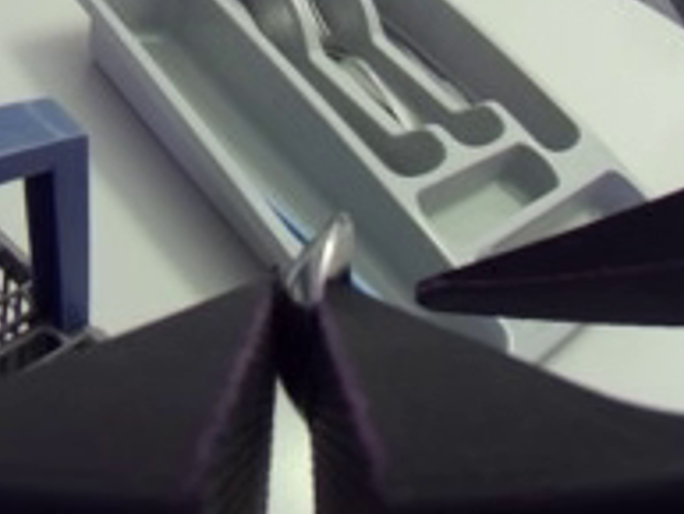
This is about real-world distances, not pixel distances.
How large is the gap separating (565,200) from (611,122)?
199mm

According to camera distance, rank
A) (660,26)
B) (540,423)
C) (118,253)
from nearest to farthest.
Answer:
(540,423) < (118,253) < (660,26)

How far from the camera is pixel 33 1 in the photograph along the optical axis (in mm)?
530

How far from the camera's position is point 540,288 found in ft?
0.454

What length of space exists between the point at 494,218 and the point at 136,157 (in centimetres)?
23.1

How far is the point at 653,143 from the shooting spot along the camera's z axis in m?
0.673

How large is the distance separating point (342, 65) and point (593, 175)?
0.202m

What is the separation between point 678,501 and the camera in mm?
43

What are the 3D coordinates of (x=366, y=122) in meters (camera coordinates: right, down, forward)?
(0.017, -0.089, 0.530)

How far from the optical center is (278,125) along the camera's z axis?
498 mm

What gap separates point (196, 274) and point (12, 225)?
10.3cm

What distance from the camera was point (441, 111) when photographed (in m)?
0.565

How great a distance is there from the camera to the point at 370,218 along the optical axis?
1.528 feet

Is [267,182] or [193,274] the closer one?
[193,274]

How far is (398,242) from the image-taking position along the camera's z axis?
456 mm

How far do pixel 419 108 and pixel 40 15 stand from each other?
283mm

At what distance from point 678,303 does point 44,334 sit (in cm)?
18.4

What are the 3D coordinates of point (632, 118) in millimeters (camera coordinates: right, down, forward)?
(265, -116, 689)

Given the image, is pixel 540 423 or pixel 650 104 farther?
pixel 650 104

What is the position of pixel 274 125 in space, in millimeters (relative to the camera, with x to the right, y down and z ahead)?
(-42, -82, 500)

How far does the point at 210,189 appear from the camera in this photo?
0.450 meters

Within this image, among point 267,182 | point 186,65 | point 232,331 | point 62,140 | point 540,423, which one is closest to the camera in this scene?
point 540,423
